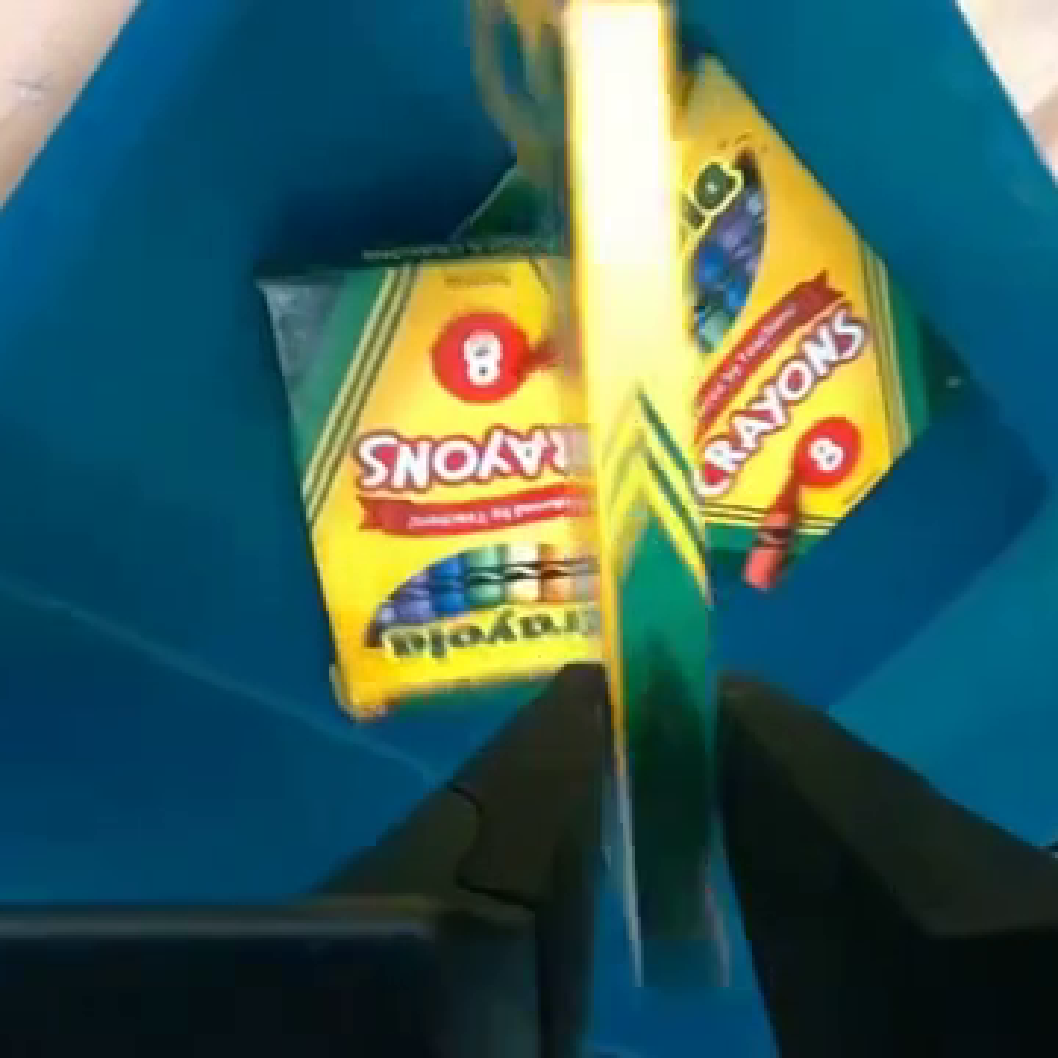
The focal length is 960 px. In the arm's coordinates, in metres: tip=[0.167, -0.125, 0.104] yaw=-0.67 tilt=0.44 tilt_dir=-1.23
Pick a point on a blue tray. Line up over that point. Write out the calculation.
Blue tray: pixel (10, 589)
Where the gripper would land: (462, 412)
Gap right in the image ≈ -0.088 m
Gap up in the image ≈ -0.034 m
Image right, in the arm's axes = (cos(yaw), sin(yaw)) = (cos(-0.67), sin(-0.67)) = (0.784, -0.621)
Image up, in the arm's axes = (-sin(yaw), cos(yaw)) = (0.621, 0.784)
Move = gap right × image right + gap up × image up = -0.088 × (0.784, -0.621) + (-0.034) × (0.621, 0.784) = (-0.090, 0.028) m
New position = tip + move = (0.167, -0.125) + (-0.090, 0.028) = (0.077, -0.097) m
Length of the move = √((-0.090)² + 0.028²) = 0.094 m
Lined up to begin with (within 0.02 m)? 0.094 ≥ 0.02, so no
